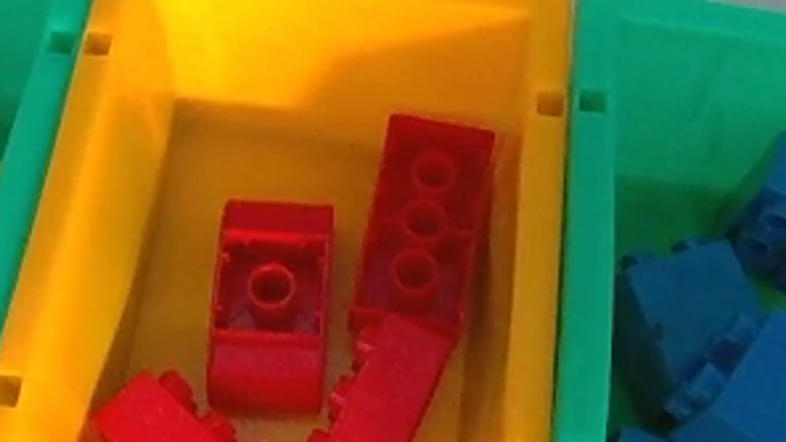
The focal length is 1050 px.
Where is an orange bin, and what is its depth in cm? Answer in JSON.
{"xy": [239, 72], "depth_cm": 30.7}
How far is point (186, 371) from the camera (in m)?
0.30
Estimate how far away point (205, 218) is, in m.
0.32
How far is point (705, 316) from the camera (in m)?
0.28
